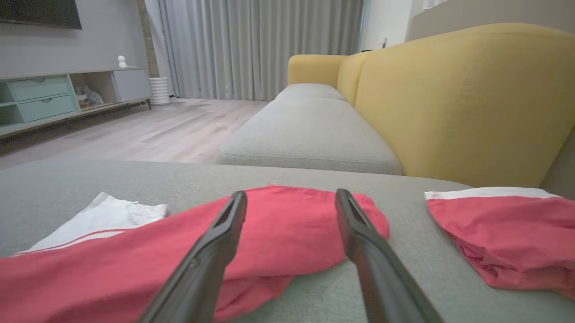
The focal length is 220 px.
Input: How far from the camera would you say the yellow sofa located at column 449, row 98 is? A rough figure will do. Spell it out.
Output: forty-nine centimetres
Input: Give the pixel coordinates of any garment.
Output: column 278, row 233
